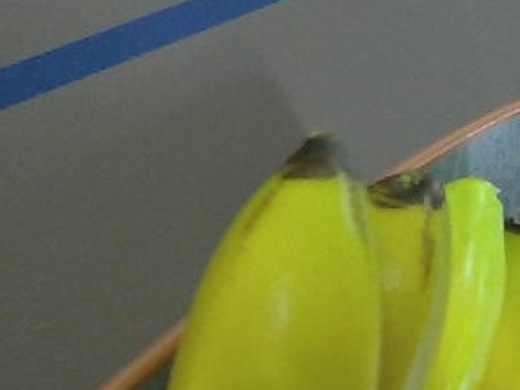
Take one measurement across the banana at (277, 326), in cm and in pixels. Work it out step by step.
True size ~ 3.2 cm
Edges: (188, 315), (379, 339)
Size in the image = sqrt((379 - 188)**2 + (339 - 315)**2) = 193 px
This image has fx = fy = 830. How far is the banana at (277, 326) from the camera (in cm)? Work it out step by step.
Depth = focal length * true size / size in the image = 830 * 3.2 / 193 = 13.8 cm
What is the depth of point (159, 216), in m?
0.236
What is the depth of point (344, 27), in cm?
28.3
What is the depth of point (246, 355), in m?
0.128
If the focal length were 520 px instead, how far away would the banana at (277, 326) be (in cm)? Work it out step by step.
Depth = focal length * true size / size in the image = 520 * 3.2 / 193 = 8.6 cm
